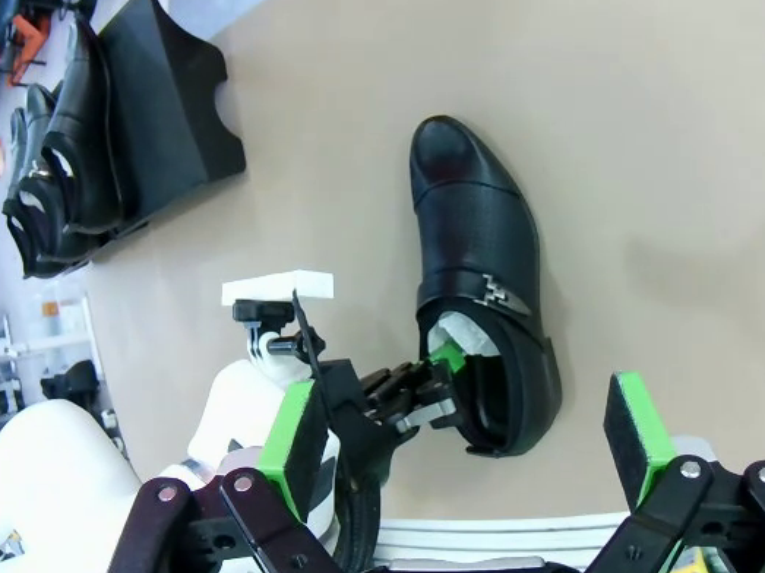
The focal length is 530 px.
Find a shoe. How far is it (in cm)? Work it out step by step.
Pixel: (479, 237)
Edges: (451, 119), (504, 455)
Apparent size = √((504 − 451)² + (455 − 119)²) = 340 px
True size ≈ 26.8 cm
Distance from the camera = focal length × true size ÷ apparent size = 530 × 26.8 ÷ 340 = 41.8 cm
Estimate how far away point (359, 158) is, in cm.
50.2
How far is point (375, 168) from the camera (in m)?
0.494
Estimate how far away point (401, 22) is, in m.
0.476
